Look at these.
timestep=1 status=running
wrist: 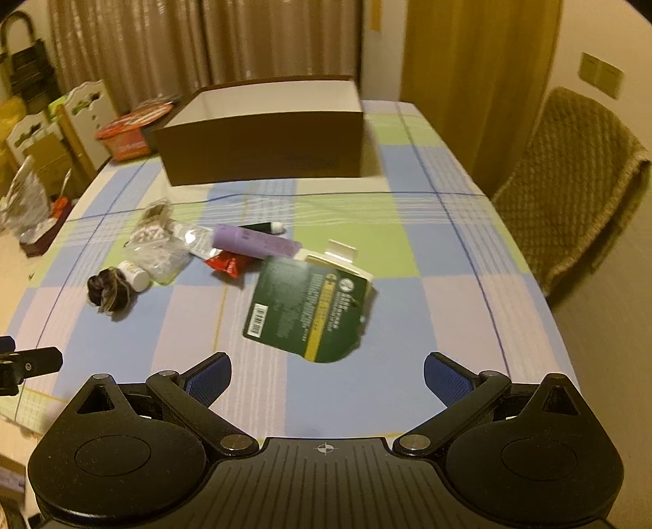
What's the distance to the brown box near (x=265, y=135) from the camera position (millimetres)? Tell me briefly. About 406 millimeters.
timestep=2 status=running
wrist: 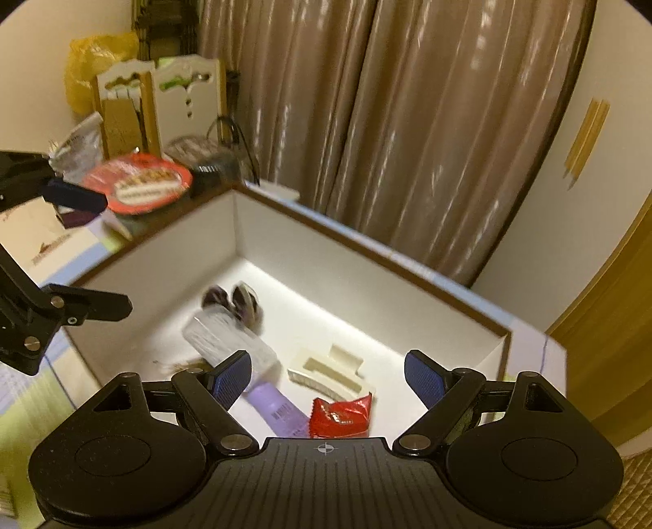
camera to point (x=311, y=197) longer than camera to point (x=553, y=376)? Yes
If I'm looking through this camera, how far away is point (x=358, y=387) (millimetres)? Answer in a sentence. Its depth is about 274 millimeters.
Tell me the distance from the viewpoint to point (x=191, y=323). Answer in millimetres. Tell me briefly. Around 269 millimeters.
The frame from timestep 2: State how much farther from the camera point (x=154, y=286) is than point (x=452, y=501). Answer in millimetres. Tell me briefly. 256 millimeters behind.
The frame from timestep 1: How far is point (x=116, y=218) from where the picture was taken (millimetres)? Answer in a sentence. Its depth is about 427 millimeters.
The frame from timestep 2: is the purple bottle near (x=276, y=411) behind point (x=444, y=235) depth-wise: No
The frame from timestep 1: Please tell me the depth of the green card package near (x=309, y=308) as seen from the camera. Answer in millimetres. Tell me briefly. 284 millimeters or so.
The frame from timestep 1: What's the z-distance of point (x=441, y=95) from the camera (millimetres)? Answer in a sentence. I'd estimate 717 millimeters.
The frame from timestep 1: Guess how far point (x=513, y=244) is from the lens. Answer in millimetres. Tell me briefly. Estimated at 366 millimeters.
